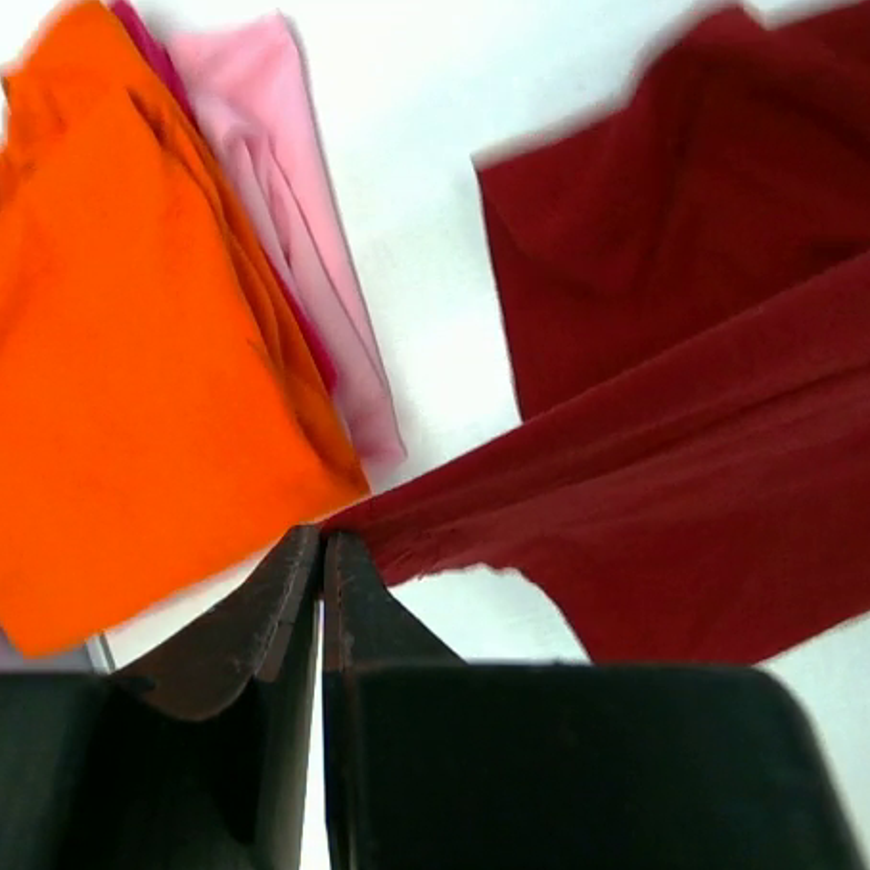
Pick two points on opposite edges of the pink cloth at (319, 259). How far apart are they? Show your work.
Real size ≈ 20.4 cm
Edges: (226, 33), (401, 458)
Apparent size = sqrt((401 - 226)^2 + (458 - 33)^2) = 460 px
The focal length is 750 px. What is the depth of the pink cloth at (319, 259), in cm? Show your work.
Distance = focal length * real size / apparent size = 750 * 20.4 / 460 = 33.3 cm
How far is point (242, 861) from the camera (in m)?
0.061
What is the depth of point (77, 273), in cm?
30.8
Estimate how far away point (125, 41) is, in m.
0.293
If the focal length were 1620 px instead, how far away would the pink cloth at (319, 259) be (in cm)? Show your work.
Distance = focal length * real size / apparent size = 1620 * 20.4 / 460 = 71.8 cm
